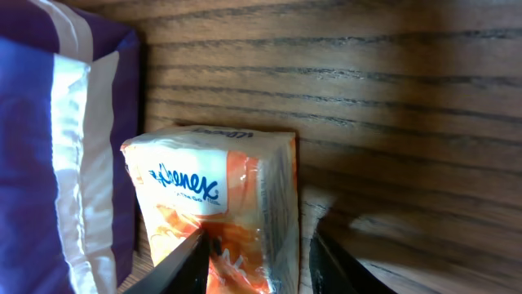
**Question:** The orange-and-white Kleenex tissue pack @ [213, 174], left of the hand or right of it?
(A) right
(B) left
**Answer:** B

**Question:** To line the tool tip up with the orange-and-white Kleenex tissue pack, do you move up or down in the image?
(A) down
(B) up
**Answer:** B

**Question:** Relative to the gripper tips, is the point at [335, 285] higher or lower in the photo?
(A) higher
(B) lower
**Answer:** B

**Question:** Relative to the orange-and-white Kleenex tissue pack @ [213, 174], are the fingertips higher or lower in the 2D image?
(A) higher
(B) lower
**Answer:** B

